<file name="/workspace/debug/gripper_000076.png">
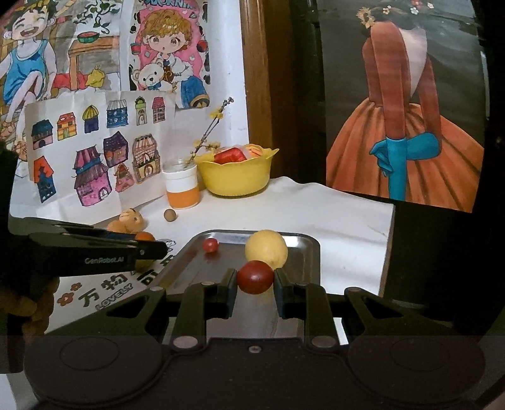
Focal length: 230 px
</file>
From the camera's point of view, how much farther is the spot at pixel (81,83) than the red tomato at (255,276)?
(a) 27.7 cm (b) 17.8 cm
b

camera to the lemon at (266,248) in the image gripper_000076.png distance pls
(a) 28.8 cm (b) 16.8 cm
a

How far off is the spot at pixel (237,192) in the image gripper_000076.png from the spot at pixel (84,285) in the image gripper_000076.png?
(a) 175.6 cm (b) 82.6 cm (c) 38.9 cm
c

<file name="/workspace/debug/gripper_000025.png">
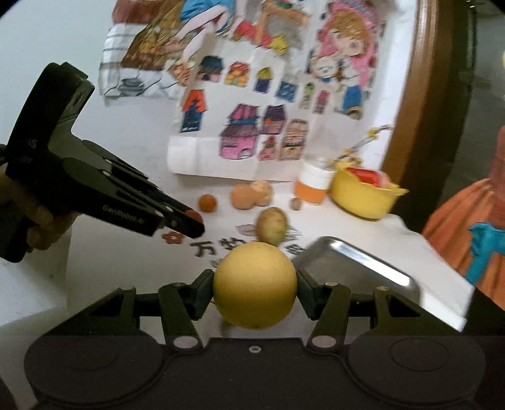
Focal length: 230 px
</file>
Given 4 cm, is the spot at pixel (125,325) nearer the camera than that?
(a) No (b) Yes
a

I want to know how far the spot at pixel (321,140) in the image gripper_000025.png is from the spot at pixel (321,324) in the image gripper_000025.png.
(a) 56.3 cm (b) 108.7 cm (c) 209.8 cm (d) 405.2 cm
a

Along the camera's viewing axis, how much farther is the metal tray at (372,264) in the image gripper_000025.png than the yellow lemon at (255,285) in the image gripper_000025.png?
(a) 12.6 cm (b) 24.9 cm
b

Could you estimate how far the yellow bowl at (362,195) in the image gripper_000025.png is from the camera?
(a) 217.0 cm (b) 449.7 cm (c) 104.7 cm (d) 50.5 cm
d

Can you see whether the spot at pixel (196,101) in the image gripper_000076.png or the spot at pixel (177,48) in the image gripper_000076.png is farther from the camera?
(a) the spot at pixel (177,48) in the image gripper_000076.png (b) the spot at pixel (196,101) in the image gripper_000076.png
b

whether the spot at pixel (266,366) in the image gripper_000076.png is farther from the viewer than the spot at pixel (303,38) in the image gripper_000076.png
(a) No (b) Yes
a

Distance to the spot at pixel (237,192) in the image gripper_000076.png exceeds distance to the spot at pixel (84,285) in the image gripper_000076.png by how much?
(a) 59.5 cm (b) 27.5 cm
b

